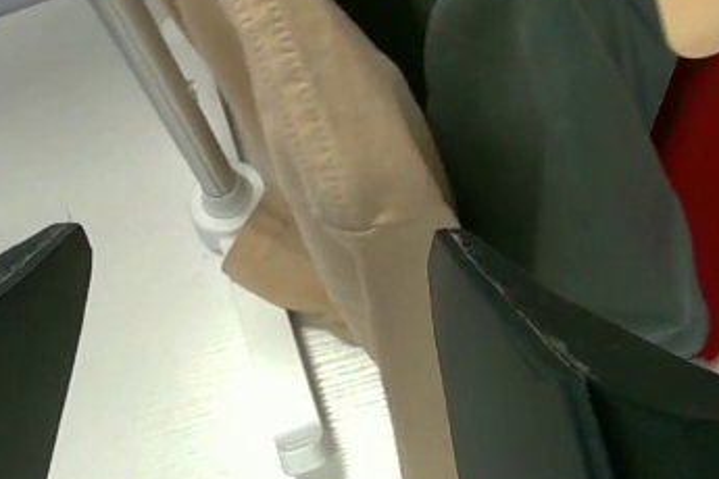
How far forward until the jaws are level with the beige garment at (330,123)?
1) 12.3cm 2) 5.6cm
2
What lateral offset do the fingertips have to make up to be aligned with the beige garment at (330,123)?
1.7cm right
